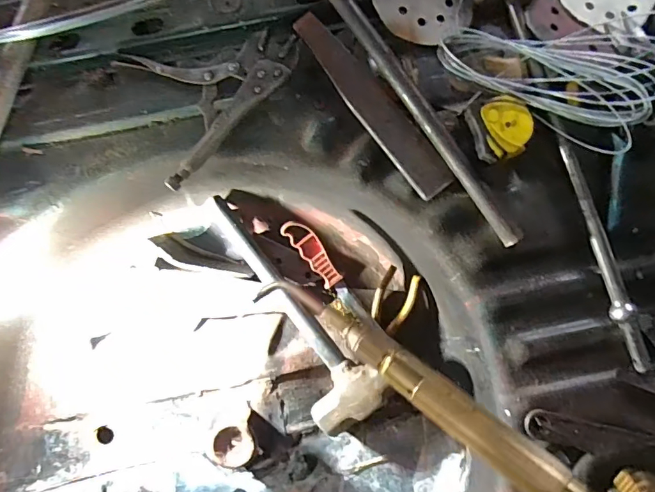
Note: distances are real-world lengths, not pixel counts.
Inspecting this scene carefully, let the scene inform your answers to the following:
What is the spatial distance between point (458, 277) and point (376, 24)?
295mm

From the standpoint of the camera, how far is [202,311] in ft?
2.05

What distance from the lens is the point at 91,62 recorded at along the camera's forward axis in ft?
1.82

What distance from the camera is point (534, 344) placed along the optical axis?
495 mm

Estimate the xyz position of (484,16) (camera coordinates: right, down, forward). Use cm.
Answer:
(18.1, -26.5, 54.0)

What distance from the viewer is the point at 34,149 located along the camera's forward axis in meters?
0.53

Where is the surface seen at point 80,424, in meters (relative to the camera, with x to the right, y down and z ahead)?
(-0.338, 0.245, 0.638)

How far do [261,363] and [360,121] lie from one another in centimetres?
32.8

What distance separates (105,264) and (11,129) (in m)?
0.19

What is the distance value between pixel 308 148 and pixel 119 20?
28.4 centimetres

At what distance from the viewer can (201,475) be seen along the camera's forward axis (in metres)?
0.60

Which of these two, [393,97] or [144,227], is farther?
[144,227]

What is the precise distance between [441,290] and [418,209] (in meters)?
0.11

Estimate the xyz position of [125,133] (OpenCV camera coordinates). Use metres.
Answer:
(-0.233, -0.129, 0.537)

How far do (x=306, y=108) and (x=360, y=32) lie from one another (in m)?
0.10

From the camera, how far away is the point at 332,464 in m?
0.61

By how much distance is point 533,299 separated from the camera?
509mm

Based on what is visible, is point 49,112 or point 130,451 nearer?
point 49,112

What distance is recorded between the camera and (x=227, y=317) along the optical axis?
2.053ft

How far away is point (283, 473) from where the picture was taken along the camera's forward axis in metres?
0.60

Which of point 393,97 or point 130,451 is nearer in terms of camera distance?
point 393,97
